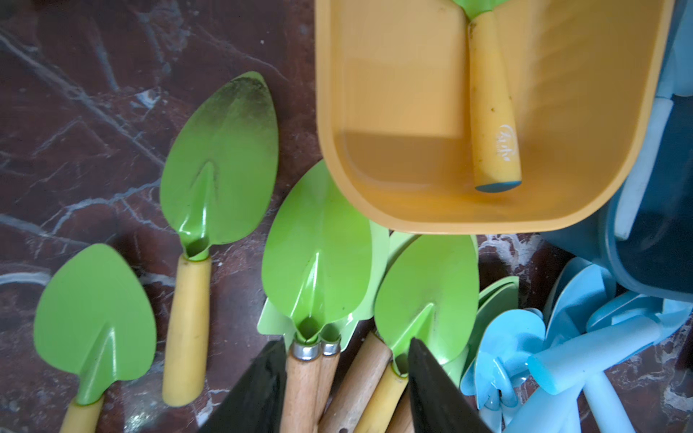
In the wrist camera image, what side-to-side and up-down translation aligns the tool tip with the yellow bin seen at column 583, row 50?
14.1cm to the right and 10.5cm up
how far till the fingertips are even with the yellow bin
10.6cm
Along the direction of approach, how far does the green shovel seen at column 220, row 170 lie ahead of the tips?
7.4cm
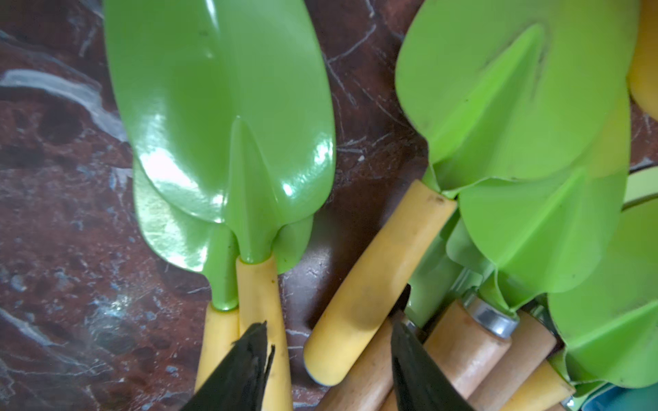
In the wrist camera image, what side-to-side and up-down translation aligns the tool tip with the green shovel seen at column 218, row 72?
3.7cm to the left and 9.0cm up
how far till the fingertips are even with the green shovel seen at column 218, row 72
2.6cm
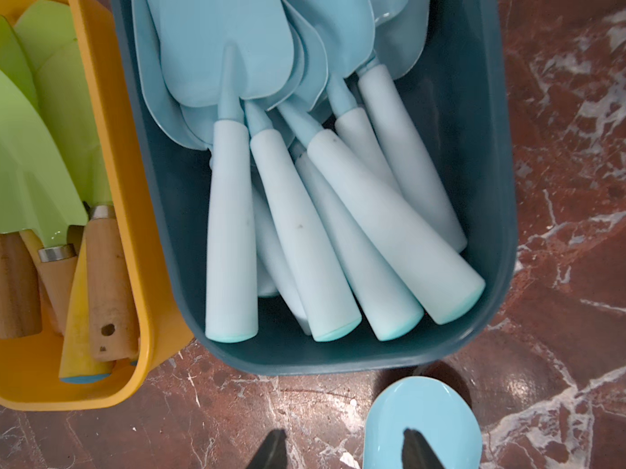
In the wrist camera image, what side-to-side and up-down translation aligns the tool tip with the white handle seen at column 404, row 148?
3.0cm to the right and 7.0cm up
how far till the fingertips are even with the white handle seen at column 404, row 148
10.5cm
